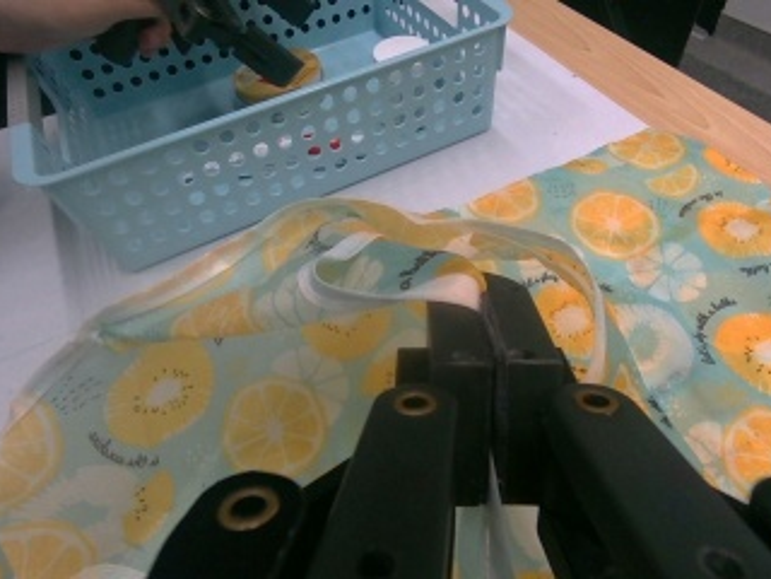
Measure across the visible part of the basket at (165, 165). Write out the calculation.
Physical size: about 27.9 cm
Edge pixels: (17, 180), (502, 51)
Size in pixels = sqrt((502 - 17)^2 + (180 - 51)^2) = 502 px
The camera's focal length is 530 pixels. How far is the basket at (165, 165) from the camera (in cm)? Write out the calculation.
Depth = focal length * physical size / size in pixels = 530 * 27.9 / 502 = 29.5 cm
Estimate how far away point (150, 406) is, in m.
0.25
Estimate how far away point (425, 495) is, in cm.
5.4
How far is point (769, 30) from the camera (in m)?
1.49
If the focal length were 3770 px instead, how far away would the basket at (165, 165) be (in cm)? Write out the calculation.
Depth = focal length * physical size / size in pixels = 3770 * 27.9 / 502 = 209.5 cm
